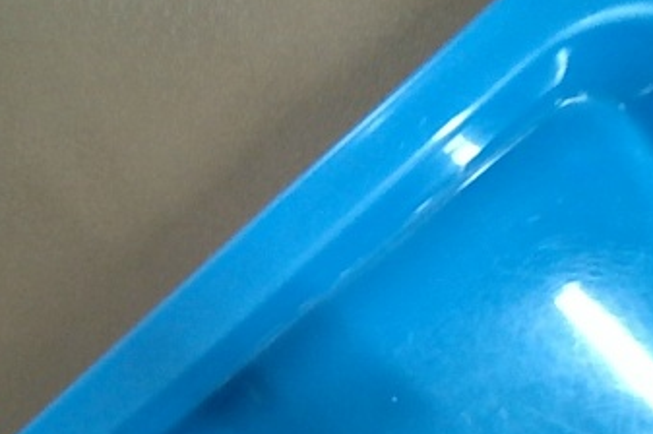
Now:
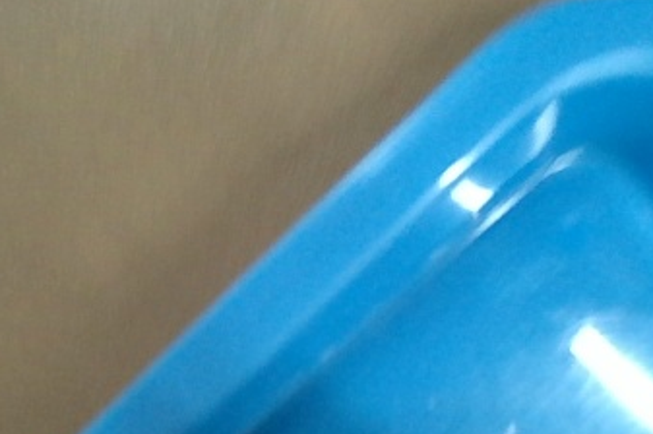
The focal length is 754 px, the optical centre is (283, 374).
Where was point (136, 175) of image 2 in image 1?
[156, 109]
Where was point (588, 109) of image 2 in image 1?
[590, 58]
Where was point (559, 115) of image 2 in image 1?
[565, 61]
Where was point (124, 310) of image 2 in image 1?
[141, 241]
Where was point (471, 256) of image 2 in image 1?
[474, 199]
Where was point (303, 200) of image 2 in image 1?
[315, 139]
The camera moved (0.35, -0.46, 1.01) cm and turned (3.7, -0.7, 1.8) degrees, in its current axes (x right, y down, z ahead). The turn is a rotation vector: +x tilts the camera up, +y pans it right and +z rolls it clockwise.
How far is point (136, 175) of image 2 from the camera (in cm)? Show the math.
In image 1: (156, 109)
Lens distortion: small
Without the rotation = (156, 109) rotated by (-3.7, 0.7, -1.8) degrees = (161, 167)
Shift in x = 161 - 136 = 25 px
Pixels from centre = 161 - 283 = -122 px
Depth = (focal length * move right - pixels from centre * move ahead) / shift = (754 * 0.35 - (-122) * 1.01) / 25 = (263.9 - (-123.22)) / 25 = 387.12 / 25 = 15.5 cm
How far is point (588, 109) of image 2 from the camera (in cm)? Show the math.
In image 1: (590, 58)
Lens distortion: small
Without the rotation = (590, 58) rotated by (-3.7, 0.7, -1.8) degrees = (584, 103)
Shift in y = 103 - 109 = -6 px, too small to triangulate
Estimated depth ≈ 13.1 cm
